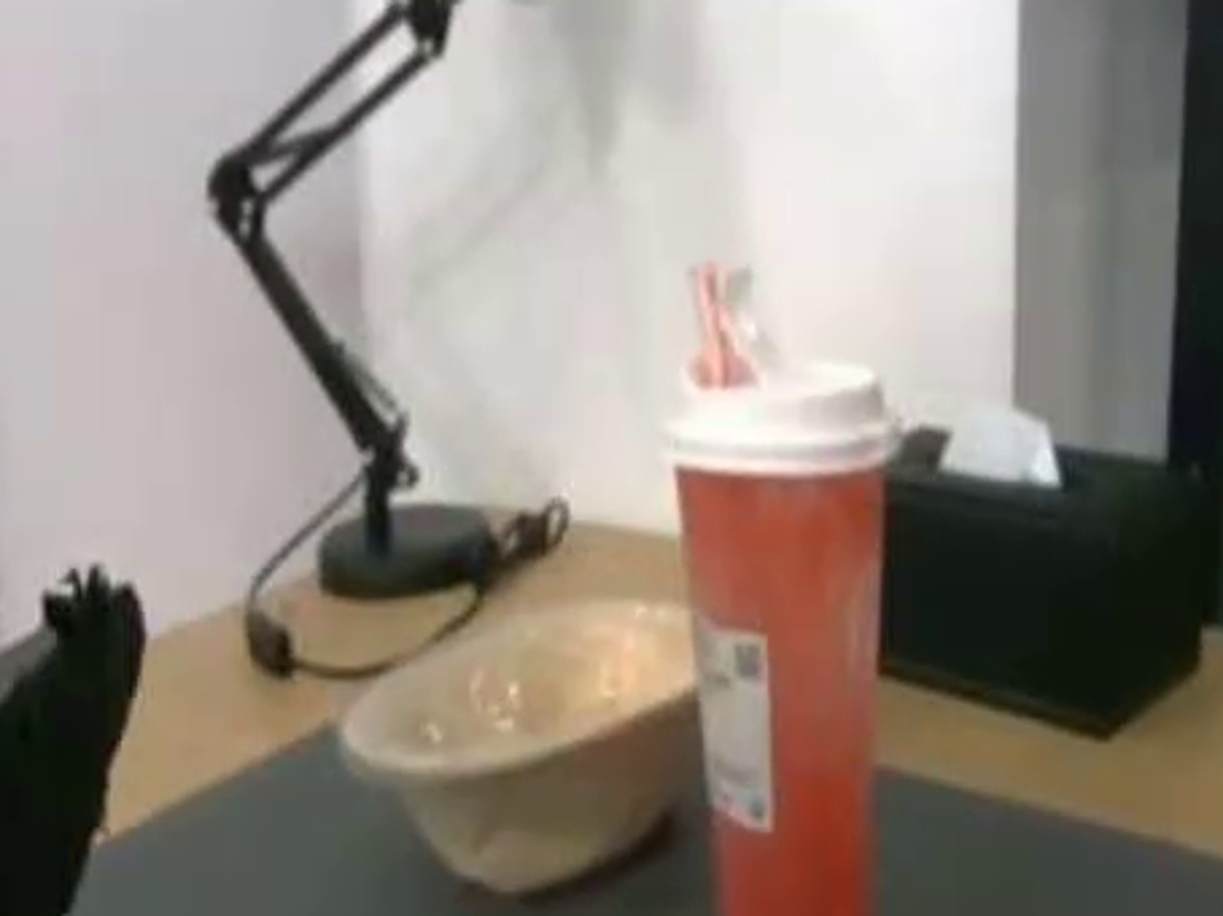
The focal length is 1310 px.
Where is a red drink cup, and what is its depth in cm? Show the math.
Location: (782, 688)
Endpoints: (694, 646), (880, 654)
Size in the image = √((880 − 694)² + (654 − 646)²) = 186 px
True size ≈ 6.9 cm
Depth = focal length × true size / size in the image = 1310 × 6.9 / 186 = 48.6 cm
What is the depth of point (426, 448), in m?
1.333
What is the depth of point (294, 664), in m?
0.891
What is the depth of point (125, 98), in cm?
126.2
